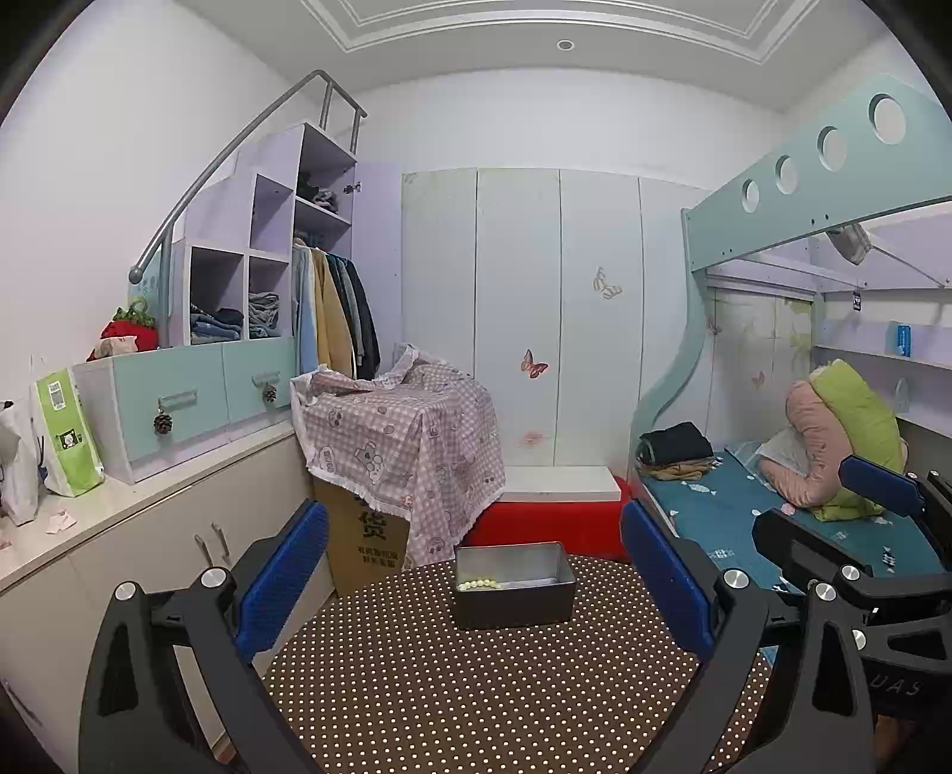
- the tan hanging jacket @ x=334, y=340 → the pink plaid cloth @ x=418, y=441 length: 0.602m
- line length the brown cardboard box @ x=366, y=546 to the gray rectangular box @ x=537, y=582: 0.876m
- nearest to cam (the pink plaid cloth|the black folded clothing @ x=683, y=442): the pink plaid cloth
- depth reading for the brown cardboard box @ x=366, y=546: 1.169m
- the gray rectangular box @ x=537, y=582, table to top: 0.068m
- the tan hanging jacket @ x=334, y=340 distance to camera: 1.332m
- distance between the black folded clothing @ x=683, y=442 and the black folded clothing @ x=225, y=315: 1.807m
